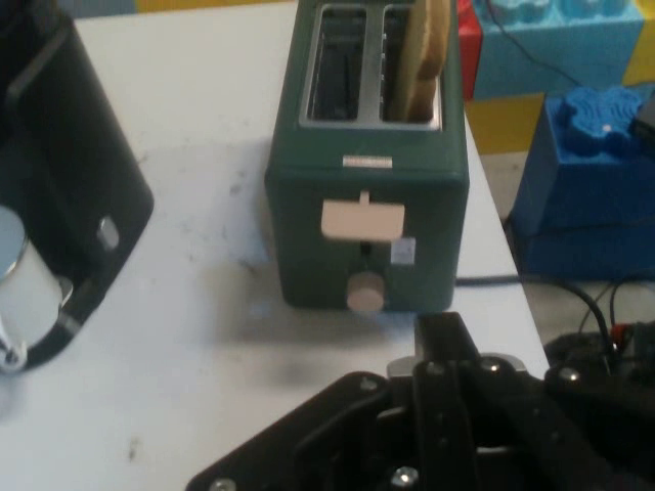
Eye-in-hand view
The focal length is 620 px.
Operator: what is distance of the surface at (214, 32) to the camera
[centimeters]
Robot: It's about 74.9 centimeters away.
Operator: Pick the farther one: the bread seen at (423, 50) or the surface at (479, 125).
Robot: The more distant is the surface at (479, 125).
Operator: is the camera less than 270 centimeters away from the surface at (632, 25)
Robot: Yes
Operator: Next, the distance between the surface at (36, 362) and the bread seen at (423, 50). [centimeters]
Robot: ~36.2 centimeters
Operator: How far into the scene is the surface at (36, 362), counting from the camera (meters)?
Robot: The depth is 0.475 meters.
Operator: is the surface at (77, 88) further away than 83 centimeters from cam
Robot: No
